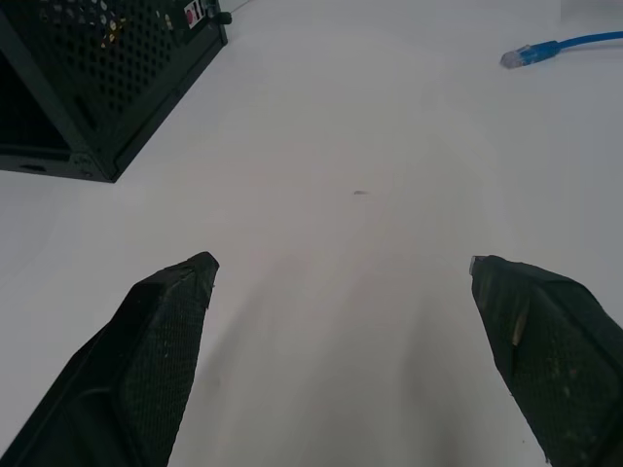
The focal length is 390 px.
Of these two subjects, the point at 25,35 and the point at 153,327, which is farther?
the point at 25,35

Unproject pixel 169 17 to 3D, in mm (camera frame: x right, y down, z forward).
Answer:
(-95, -148, 255)

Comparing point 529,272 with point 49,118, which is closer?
point 529,272

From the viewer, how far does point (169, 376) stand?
0.237 ft

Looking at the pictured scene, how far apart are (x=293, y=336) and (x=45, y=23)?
175mm

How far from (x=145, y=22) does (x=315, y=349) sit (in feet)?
0.725

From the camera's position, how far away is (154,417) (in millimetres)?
66

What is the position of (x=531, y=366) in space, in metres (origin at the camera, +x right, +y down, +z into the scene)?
(0.043, 0.025, 0.074)

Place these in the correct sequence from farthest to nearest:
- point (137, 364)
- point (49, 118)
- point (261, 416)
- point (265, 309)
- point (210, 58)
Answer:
point (210, 58), point (49, 118), point (265, 309), point (261, 416), point (137, 364)

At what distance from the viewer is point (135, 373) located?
6.0 centimetres

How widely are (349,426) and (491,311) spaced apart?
0.208 ft

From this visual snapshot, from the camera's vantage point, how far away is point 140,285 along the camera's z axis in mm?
77

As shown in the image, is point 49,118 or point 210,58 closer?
point 49,118

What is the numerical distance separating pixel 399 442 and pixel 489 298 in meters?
0.057

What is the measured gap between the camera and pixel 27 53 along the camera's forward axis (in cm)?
16.3

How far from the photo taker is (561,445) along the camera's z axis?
6.6 cm

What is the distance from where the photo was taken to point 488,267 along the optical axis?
0.091m

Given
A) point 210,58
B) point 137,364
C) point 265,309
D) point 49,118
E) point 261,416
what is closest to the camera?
point 137,364

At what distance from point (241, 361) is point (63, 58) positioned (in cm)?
16.4

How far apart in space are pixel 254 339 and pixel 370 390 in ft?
0.158

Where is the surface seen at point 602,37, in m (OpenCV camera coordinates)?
(0.202, -0.139, 0.262)

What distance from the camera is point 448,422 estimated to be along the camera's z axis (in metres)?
0.115

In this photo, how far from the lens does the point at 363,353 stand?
0.465 feet
